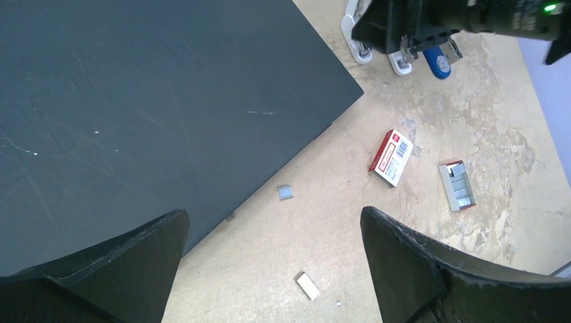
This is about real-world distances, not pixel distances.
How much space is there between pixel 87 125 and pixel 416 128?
39.0cm

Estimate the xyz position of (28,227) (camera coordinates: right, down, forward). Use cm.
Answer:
(-18.1, 4.4, 19.8)

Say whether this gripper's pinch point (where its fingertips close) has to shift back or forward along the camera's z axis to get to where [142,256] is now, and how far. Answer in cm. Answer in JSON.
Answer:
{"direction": "back", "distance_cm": 4.8}

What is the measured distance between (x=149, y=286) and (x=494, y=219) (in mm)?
498

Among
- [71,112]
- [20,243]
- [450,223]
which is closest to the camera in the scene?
[20,243]

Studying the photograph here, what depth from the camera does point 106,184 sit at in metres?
0.220

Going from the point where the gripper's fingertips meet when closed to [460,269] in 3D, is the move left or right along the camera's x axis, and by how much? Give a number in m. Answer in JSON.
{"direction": "right", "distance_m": 0.049}

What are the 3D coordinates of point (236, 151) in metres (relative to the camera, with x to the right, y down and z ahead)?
(-0.048, -0.012, 0.263)

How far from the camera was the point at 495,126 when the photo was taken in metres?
0.483

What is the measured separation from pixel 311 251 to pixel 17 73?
298mm

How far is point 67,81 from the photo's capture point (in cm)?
22.4

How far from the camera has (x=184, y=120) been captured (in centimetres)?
25.2

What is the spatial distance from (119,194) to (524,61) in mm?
714

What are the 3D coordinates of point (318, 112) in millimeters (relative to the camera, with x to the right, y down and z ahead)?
(29, -54, 303)

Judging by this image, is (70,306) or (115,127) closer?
(70,306)

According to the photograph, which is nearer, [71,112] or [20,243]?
[20,243]

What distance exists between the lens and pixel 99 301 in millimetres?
78

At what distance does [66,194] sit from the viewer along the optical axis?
21.0 cm

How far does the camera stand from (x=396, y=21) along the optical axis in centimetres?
28.7

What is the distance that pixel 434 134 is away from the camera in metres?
0.425

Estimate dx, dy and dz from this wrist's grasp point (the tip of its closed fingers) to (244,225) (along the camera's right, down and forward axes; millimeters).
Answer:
(-39, 38, 148)

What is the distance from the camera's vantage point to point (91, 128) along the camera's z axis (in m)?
0.224

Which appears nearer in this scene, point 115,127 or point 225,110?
point 115,127

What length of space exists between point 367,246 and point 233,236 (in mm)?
183

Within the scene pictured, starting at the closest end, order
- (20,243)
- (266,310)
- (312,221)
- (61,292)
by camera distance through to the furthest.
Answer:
1. (61,292)
2. (20,243)
3. (266,310)
4. (312,221)

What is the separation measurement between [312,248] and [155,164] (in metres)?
0.184

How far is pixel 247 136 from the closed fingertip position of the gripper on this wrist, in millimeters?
135
